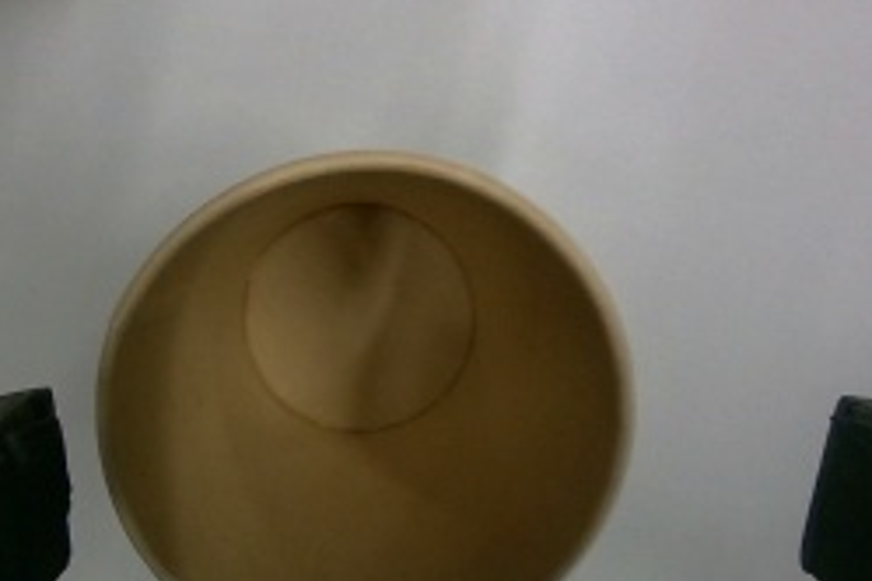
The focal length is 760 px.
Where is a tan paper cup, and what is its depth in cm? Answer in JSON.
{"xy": [365, 383], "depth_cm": 18.0}
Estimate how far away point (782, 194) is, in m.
0.174
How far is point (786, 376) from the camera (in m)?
0.187
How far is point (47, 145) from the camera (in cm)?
16.6
